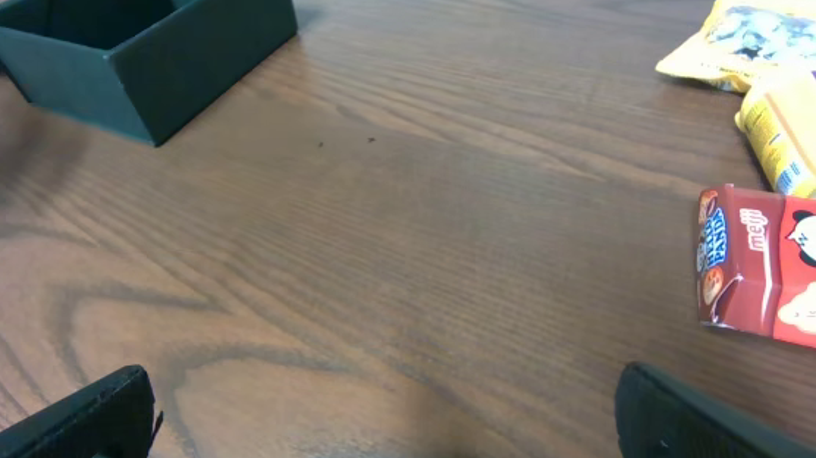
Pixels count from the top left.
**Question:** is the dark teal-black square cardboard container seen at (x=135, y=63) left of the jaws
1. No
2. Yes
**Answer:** 2. Yes

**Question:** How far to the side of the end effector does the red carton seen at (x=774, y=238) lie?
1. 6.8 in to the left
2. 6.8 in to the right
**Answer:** 2. 6.8 in to the right

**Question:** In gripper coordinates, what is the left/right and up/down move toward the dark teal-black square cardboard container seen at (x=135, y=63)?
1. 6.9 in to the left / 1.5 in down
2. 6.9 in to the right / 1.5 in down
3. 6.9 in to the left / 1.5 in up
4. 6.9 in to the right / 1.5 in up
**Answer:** 3. 6.9 in to the left / 1.5 in up

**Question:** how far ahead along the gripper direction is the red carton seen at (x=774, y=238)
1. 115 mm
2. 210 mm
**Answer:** 1. 115 mm

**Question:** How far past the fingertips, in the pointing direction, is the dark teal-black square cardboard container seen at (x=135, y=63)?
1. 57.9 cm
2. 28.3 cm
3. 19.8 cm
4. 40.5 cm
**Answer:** 2. 28.3 cm

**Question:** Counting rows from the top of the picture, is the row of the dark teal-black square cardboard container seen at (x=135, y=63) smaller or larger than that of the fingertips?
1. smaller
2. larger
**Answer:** 1. smaller

